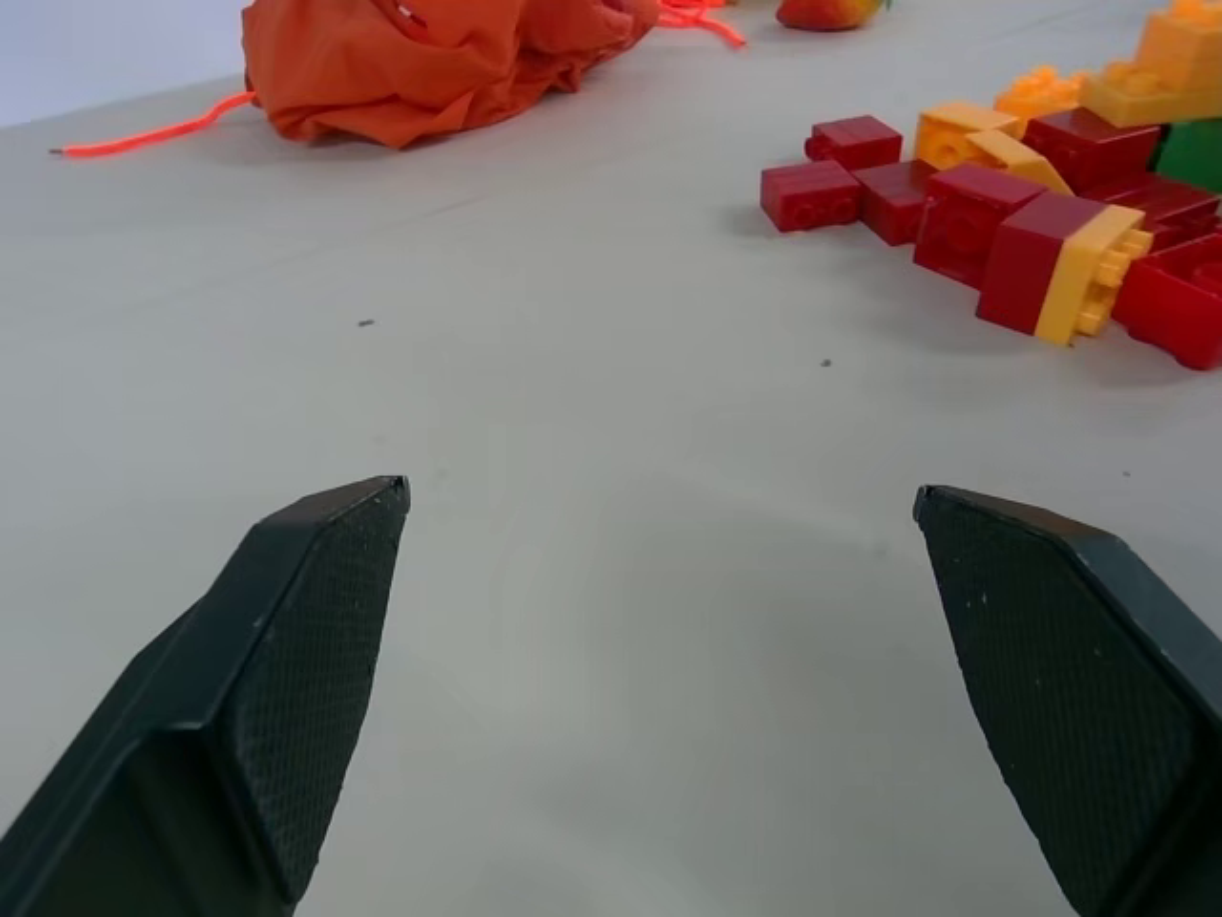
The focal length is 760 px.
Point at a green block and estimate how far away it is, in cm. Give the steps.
Location: (1190, 157)
Edges: (1188, 123), (1188, 182)
Apparent size = 182 - 123 = 59 px
True size ≈ 2.0 cm
Depth = focal length × true size / apparent size = 760 × 2.0 / 59 = 25.8 cm
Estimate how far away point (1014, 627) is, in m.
0.080
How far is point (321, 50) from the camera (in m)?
0.400
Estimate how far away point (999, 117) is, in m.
0.284
